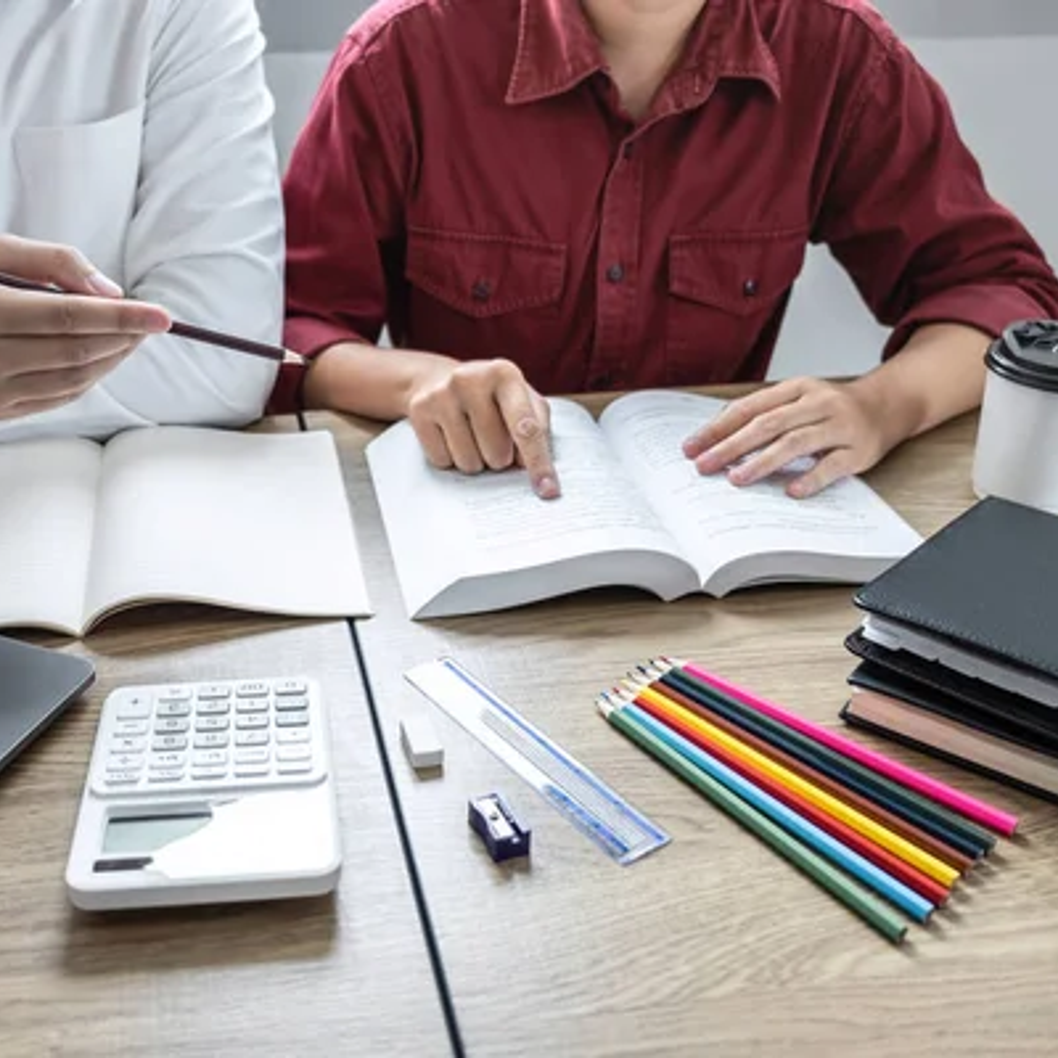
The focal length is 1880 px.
- What's the minimum gripper opening that fits around the yellow colored pencil at x=800, y=786 in cm?
- 0.6 cm
- Edge to edge, how wide is the blue colored pencil at x=786, y=818 in cm?
- 0.8 cm
- For a two-finger grasp, how wide is the colored pencil at x=866, y=755 in cm?
- 0.7 cm
